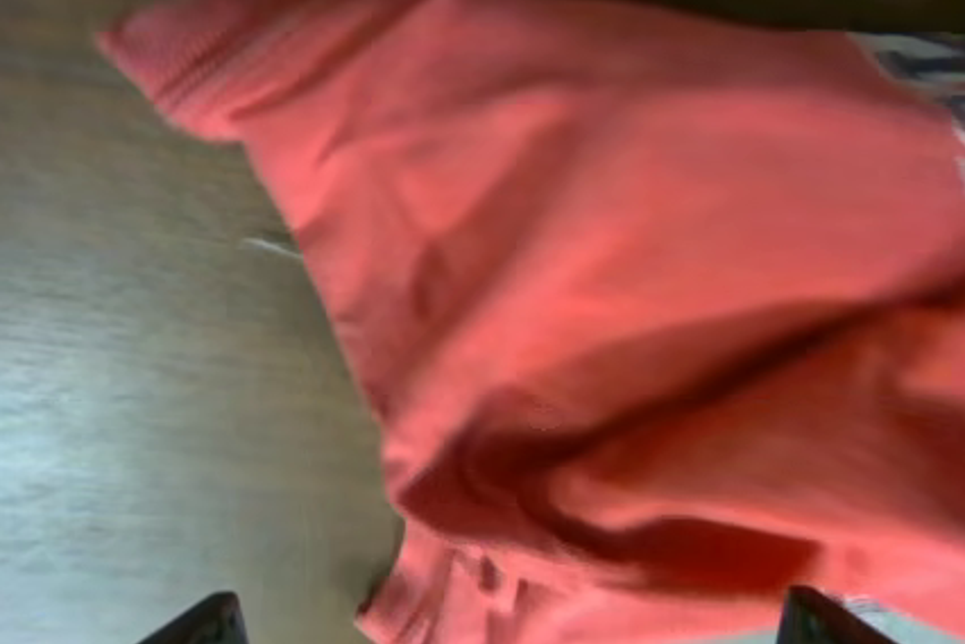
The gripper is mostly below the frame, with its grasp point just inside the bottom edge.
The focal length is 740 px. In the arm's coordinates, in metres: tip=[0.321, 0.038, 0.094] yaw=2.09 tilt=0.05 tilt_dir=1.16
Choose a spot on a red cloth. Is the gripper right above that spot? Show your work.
Red cloth: pixel (755, 357)
Spot straight below the gripper: (505, 365)
Offset right in the picture ~ 0.054 m
Offset up in the picture ~ 0.002 m
Picture right, in the arm's axes = (cos(yaw), sin(yaw)) = (cos(2.09), sin(2.09)) = (-0.496, 0.868)
Picture up, in the arm's axes = (-sin(yaw), cos(yaw)) = (-0.868, -0.496)
Move = offset right * picture right + offset up * picture up = 0.054 * (-0.496, 0.868) + 0.002 * (-0.868, -0.496) = (-0.029, 0.046) m
Target = tip + move = (0.321, 0.038) + (-0.029, 0.046) = (0.292, 0.084) m
Length of the move = sqrt((-0.029)**2 + 0.046**2) = 0.054 m
Lined up (within 0.02 m)? 0.054 >= 0.02, so no
